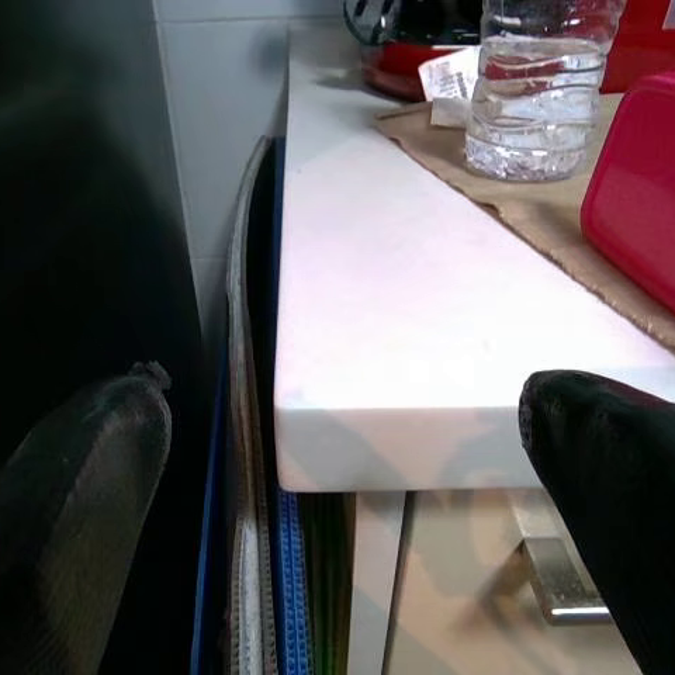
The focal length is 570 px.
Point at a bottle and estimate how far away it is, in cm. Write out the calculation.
Pixel: (544, 48)
Edges: (478, 78), (597, 94)
Size in the image = √((597 − 478)² + (94 − 78)²) = 120 px
Real size ≈ 6.0 cm
Distance from the camera = focal length × real size ÷ size in the image = 570 × 6.0 ÷ 120 = 28.5 cm
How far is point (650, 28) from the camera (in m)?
0.416
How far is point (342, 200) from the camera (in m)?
0.282
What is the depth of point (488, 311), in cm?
19.9
